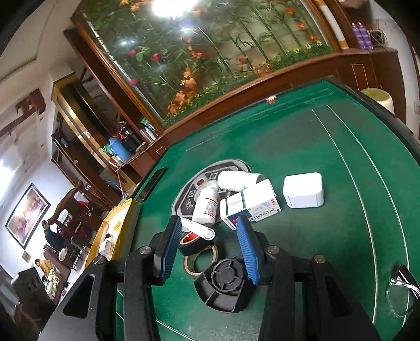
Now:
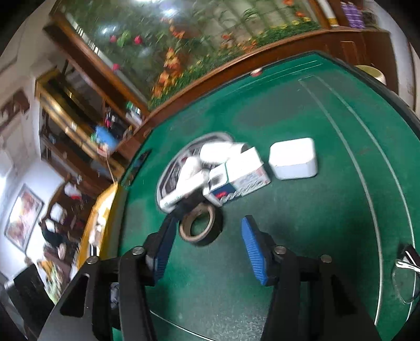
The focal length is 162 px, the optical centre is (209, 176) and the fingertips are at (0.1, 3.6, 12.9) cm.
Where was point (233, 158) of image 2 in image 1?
[249, 187]
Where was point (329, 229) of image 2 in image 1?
[332, 252]
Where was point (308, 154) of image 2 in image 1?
[317, 187]
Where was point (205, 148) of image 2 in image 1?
[223, 175]
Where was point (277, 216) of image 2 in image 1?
[286, 240]
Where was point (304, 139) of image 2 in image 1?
[314, 174]
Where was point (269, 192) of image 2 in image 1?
[280, 219]
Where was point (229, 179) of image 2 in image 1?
[245, 206]
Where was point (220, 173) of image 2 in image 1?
[237, 201]
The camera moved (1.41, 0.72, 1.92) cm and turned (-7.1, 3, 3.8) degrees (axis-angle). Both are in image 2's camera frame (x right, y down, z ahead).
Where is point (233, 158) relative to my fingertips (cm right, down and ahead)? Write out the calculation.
Same point in image 1: (249, 187)
Lens distortion: small
With the camera's turn undone = (249, 187) rotated by (7.1, -3, -3.8) degrees = (240, 165)
Shift in x = 240 - 233 = 7 px, too small to triangulate
Estimated depth ≈ 20.0 cm
Right of the camera = (x - centre x) × depth / focal length = (233 - 209) × 20.0 / 162 = 3.0 cm
Down from the camera = (y - centre y) × depth / focal length = (158 - 176) × 20.0 / 162 = -2.2 cm
Offset = (right, down, depth) - fingertips = (3.0, -2.2, 20.0) - (0.1, 3.6, 12.9) = (2.9, -5.8, 7.1) cm
Between the fingers? no
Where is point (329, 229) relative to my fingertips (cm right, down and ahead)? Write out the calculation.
Same point in image 1: (332, 252)
Lens distortion: too large to triangulate
Estimated depth ≈ 11.2 cm
Right of the camera ≈ 11.1 cm
Down from the camera ≈ 4.9 cm
Offset = (right, down, depth) - fingertips = (11.1, 4.9, 11.2) - (0.1, 3.6, 12.9) = (11.0, 1.3, -1.7) cm
Between the fingers? no
